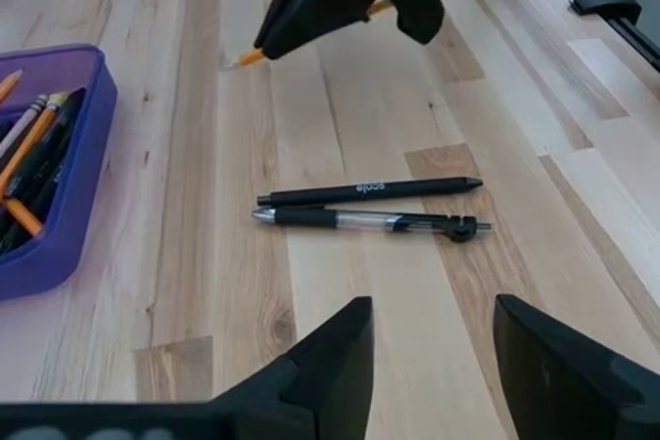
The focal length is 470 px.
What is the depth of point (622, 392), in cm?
6.4
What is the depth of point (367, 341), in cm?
9.0
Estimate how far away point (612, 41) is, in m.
0.428
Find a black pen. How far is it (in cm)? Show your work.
Pixel: (442, 186)
Edge pixels: (257, 200), (482, 182)
Apparent size = √((482 - 257)² + (200 - 182)²) = 226 px
Physical size ≈ 14.5 cm
Depth = focal length × physical size / apparent size = 470 × 14.5 / 226 = 30.2 cm
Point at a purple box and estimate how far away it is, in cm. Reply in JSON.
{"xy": [64, 68], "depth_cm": 36.2}
